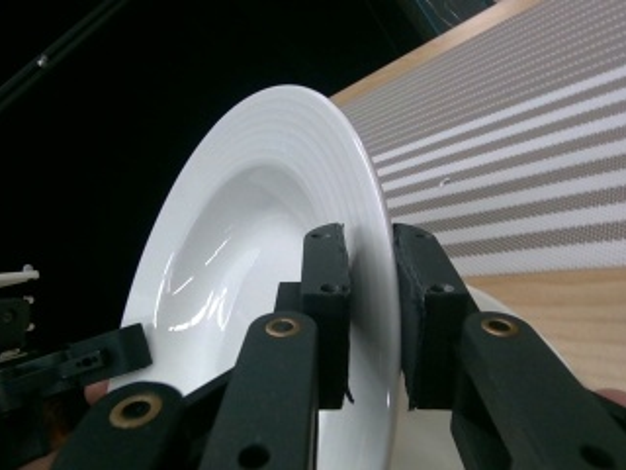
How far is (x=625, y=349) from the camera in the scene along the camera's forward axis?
160 mm

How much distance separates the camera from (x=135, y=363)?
221 millimetres

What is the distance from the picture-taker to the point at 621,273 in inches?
7.03

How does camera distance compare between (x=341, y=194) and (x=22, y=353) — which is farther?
(x=22, y=353)

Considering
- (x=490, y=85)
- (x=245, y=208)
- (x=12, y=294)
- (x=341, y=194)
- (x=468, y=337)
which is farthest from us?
(x=490, y=85)

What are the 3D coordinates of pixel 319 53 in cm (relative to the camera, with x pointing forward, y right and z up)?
(152.7, 2.6, 65.1)

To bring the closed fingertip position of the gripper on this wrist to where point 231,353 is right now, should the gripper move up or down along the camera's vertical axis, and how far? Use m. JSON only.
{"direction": "down", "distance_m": 0.049}

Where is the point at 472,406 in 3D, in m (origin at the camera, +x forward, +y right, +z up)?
(0.068, 0.026, -0.028)

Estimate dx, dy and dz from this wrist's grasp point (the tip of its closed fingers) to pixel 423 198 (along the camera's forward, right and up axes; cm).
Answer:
(20.3, 6.9, 3.3)

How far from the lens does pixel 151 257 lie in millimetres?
239

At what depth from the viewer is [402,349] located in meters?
0.08

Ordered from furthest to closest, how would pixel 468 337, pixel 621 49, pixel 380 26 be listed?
pixel 380 26, pixel 621 49, pixel 468 337

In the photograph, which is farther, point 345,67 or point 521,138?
point 345,67

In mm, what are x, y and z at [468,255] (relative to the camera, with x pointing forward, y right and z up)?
(248, 92, -12)

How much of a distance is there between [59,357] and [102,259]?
1.16 metres

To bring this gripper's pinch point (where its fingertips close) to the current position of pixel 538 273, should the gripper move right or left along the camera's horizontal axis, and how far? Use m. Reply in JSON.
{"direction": "right", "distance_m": 0.099}

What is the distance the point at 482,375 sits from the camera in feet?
0.20

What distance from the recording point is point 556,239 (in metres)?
0.21

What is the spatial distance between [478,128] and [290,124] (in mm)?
216

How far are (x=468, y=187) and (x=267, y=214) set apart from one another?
6.21 inches

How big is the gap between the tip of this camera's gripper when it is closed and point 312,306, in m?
0.04

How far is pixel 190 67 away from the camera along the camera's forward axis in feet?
4.42

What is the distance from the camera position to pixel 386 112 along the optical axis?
1.524ft

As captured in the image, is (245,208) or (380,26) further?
(380,26)

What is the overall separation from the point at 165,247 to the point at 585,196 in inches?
8.84

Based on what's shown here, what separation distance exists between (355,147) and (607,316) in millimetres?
144

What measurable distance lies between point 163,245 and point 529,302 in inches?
7.54
